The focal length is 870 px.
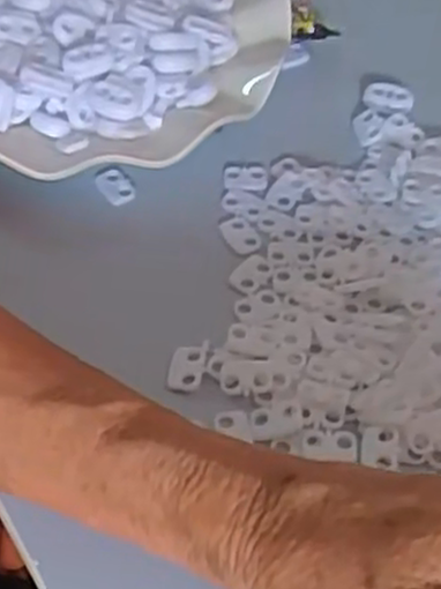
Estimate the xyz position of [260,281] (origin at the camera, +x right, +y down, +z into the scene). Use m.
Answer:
(0.015, -0.005, 0.338)

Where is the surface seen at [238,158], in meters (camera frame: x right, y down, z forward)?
(0.007, -0.057, 0.377)

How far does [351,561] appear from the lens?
0.191 metres

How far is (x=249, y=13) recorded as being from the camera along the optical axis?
409mm

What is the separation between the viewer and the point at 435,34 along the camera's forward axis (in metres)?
0.443

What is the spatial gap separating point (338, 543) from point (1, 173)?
215mm

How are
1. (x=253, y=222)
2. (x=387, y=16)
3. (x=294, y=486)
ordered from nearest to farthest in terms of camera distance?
(x=294, y=486)
(x=253, y=222)
(x=387, y=16)

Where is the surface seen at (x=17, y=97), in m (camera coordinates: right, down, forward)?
(-0.082, -0.079, 0.360)

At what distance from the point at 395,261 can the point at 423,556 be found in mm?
172

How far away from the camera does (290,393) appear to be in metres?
0.301

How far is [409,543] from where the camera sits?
18.9cm

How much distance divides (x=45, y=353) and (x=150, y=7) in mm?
195

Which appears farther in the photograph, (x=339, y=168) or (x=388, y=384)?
(x=339, y=168)

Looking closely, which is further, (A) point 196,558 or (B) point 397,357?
(B) point 397,357

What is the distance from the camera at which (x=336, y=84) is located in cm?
41.3

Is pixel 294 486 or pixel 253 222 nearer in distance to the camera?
pixel 294 486

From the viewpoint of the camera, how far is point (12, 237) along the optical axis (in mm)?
357

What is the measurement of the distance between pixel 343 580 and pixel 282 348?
0.435 feet

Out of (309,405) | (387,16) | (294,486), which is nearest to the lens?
(294,486)

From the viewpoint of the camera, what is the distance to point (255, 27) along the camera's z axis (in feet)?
1.331

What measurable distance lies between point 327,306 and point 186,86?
0.119 metres

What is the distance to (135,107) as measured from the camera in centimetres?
36.5
